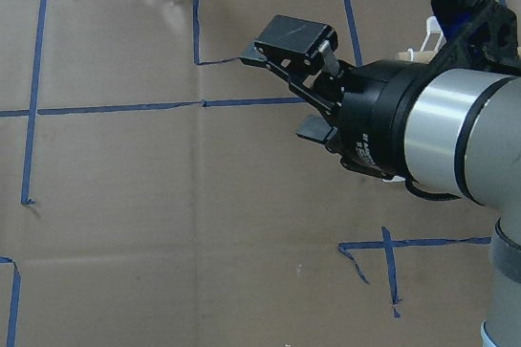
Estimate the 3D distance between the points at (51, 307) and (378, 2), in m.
0.69
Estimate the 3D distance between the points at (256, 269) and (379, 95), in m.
0.46
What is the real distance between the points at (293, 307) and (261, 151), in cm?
23.8
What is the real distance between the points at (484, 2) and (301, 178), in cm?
49.7
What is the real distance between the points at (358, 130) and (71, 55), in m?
0.70
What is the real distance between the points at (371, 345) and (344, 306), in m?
0.06
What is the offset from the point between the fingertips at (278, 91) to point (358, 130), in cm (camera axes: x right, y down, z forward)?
3.6, 5.8, -12.6
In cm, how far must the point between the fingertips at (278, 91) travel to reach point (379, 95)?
15.1
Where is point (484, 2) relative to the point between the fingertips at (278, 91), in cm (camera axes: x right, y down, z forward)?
11.2, -2.1, -14.1
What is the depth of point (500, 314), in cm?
38.8
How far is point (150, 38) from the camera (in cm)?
104.1
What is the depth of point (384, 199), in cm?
90.1
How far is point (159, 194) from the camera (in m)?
0.93
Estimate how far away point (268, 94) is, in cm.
98.8
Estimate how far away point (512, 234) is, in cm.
36.6
